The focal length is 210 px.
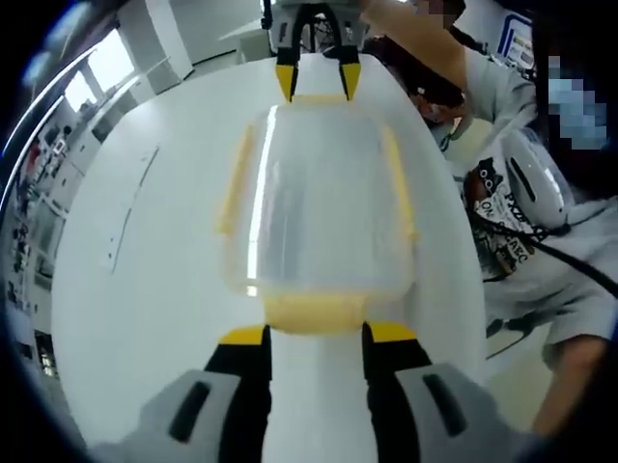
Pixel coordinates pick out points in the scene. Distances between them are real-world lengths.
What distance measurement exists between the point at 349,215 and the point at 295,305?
0.437 feet

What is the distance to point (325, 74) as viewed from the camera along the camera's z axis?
404 millimetres

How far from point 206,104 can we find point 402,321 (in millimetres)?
589

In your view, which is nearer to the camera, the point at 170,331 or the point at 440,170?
the point at 170,331

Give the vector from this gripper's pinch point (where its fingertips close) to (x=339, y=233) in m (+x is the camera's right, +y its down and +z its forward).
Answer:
(0.028, -0.047, 0.081)

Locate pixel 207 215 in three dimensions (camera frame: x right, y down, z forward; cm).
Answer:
(-14.4, -2.0, 24.8)

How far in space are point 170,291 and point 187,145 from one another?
11.12 inches

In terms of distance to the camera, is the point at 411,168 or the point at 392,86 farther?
the point at 392,86

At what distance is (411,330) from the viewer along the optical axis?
0.175m

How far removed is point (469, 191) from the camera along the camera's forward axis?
0.287m

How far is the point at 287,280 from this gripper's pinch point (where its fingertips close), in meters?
0.076

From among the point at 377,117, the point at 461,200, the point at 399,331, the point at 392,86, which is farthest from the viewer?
the point at 392,86

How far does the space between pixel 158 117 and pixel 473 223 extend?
0.843 metres

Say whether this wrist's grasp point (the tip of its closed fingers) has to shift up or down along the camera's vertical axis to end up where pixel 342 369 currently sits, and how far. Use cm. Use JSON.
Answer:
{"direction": "down", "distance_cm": 8.7}

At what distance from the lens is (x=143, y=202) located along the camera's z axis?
0.898ft

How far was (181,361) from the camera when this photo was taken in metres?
0.168

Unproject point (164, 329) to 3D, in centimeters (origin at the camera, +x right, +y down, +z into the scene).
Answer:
(-19.1, 12.7, 18.5)

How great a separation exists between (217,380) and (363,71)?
0.622 m

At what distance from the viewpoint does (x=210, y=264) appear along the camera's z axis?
219 millimetres

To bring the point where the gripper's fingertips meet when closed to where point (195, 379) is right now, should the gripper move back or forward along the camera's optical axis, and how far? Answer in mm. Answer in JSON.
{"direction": "back", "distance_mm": 75}

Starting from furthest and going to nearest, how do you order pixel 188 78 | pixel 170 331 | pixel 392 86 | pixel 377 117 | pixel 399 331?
1. pixel 188 78
2. pixel 392 86
3. pixel 377 117
4. pixel 170 331
5. pixel 399 331

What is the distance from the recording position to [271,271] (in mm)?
203

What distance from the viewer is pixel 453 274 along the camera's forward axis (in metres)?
0.194

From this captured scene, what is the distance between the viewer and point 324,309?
108 mm

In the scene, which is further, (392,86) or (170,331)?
(392,86)

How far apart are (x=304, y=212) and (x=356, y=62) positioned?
0.604 feet

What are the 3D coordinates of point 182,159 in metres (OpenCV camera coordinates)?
(-0.246, -0.133, 0.305)
